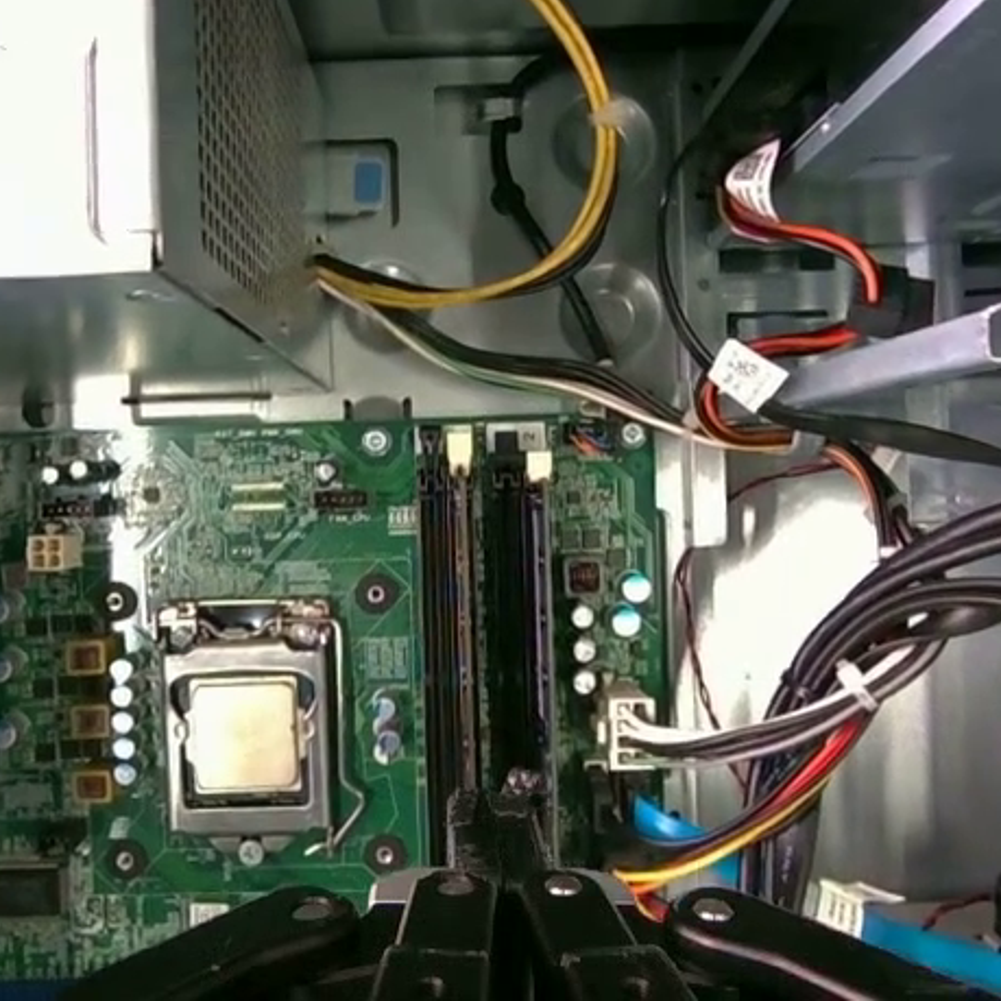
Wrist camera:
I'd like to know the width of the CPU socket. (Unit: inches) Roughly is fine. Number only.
2
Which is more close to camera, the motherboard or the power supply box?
power supply box
